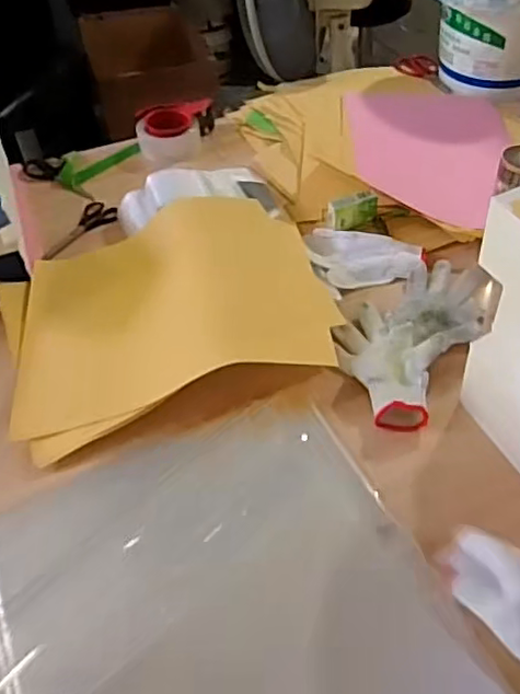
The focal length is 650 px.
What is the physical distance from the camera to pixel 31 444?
2.507 feet

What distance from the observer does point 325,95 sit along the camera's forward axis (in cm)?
119.4

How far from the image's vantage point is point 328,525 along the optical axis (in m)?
0.613

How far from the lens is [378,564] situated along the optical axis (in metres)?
0.575

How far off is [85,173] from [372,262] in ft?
1.709

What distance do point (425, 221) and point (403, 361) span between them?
27.6 centimetres

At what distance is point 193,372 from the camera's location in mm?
775

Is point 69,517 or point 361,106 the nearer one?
point 69,517

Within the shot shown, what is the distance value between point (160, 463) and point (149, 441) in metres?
0.030

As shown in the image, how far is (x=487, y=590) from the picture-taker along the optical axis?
497 mm

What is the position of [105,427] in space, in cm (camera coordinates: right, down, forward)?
(-16.3, 8.2, 77.1)

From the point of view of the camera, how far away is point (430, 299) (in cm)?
85.5

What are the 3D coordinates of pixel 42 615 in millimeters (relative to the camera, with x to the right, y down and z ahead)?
(-186, 232, 658)

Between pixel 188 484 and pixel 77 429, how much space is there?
142mm

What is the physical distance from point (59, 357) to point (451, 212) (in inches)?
26.05

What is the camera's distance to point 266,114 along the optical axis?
1.193 metres

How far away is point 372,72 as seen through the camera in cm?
124.7

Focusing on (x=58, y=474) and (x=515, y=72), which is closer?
(x=58, y=474)

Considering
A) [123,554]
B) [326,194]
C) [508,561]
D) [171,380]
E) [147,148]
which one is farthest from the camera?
[147,148]

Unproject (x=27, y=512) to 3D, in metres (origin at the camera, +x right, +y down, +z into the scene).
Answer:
(-0.225, 0.159, 0.729)

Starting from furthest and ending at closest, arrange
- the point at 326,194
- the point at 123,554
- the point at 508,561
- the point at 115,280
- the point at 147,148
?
1. the point at 147,148
2. the point at 326,194
3. the point at 115,280
4. the point at 123,554
5. the point at 508,561

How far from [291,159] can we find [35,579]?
72.3cm

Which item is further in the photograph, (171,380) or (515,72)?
(515,72)
